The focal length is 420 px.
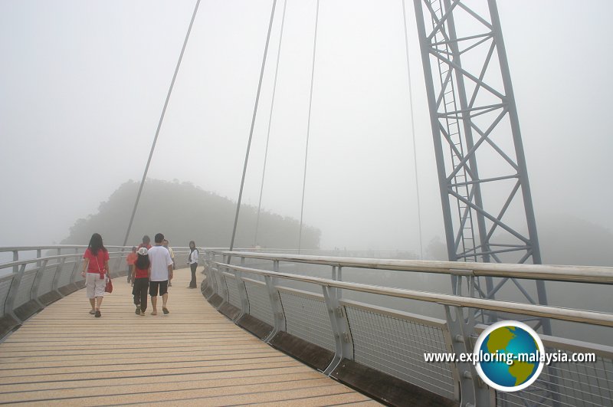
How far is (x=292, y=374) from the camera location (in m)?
4.34

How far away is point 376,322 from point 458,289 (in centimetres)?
106

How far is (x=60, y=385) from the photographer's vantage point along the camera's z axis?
379 cm

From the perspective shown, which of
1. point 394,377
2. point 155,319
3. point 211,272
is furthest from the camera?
point 211,272

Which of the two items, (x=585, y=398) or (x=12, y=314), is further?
(x=12, y=314)

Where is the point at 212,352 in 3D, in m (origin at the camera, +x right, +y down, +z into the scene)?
(-1.17, 1.87, 5.29)

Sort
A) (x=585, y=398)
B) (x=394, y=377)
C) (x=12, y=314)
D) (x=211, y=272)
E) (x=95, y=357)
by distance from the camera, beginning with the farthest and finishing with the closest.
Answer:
1. (x=211, y=272)
2. (x=12, y=314)
3. (x=95, y=357)
4. (x=394, y=377)
5. (x=585, y=398)

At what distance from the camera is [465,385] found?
2912 mm

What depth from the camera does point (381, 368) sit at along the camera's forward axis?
3.79 metres

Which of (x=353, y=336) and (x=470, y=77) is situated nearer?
(x=353, y=336)

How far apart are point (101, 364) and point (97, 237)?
3.90m

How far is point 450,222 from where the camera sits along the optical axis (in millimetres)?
14367

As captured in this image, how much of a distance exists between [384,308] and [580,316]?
5.47 feet

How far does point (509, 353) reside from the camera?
2.61 m

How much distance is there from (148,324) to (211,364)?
3269 millimetres

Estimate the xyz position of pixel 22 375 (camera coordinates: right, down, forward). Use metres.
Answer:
(-2.71, 1.65, 4.04)

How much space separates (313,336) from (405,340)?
5.68 ft

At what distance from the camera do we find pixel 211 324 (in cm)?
760

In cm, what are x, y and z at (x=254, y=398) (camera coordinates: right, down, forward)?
(-43, 163, 354)

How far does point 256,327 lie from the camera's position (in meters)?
6.65

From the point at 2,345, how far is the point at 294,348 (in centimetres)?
368

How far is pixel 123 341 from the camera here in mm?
5863

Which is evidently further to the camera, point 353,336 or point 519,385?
point 353,336
